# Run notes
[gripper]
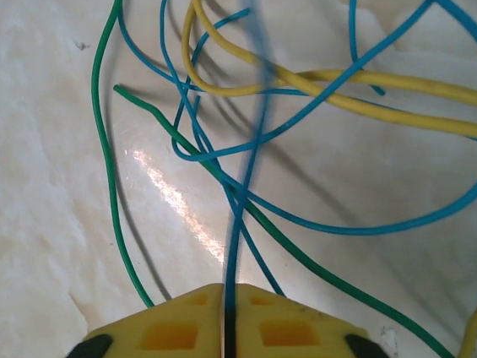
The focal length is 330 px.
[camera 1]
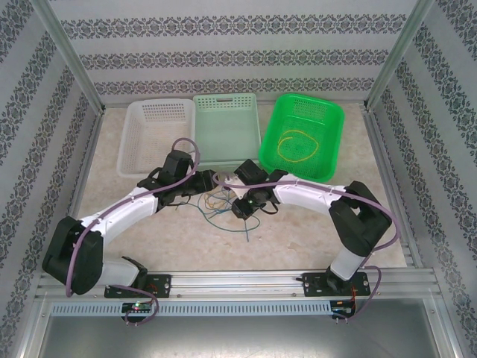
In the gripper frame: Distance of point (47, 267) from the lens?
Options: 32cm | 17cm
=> 17cm
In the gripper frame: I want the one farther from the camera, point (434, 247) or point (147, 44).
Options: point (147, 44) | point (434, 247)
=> point (147, 44)
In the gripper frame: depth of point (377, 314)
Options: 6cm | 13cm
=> 13cm
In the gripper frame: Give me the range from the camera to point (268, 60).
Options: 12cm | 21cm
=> 12cm
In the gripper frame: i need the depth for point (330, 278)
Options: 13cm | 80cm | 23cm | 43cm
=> 13cm
